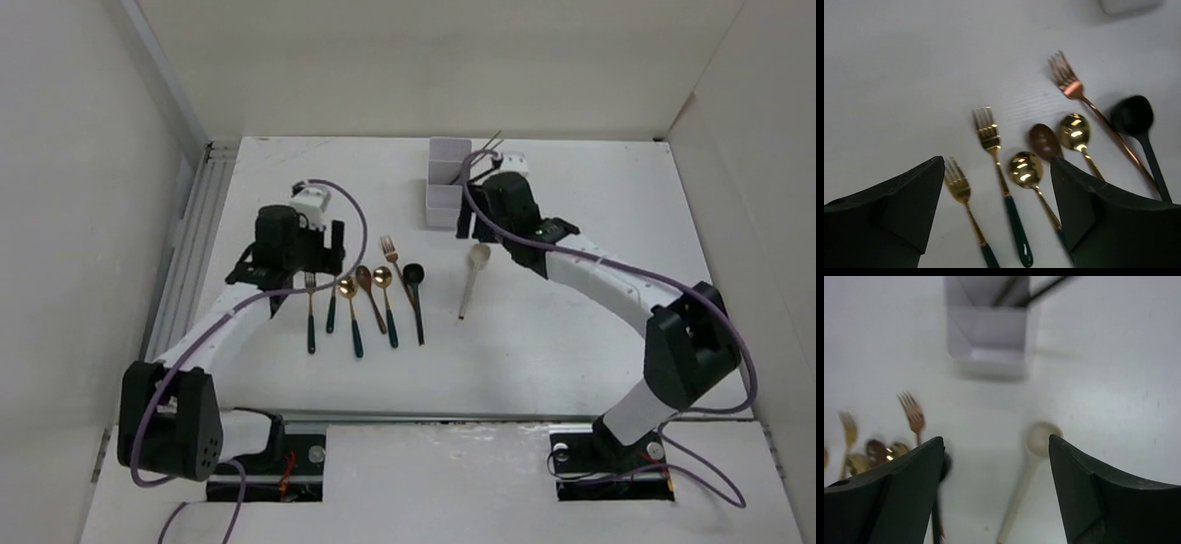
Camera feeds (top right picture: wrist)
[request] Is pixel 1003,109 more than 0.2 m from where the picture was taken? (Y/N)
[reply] Y
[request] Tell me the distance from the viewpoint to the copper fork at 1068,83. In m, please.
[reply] 0.27 m
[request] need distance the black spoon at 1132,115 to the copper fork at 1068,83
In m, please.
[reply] 0.08 m
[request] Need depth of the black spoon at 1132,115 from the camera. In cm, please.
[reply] 25 cm
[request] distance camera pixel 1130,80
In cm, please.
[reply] 28 cm
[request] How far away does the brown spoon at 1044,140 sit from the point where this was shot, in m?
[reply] 0.25 m
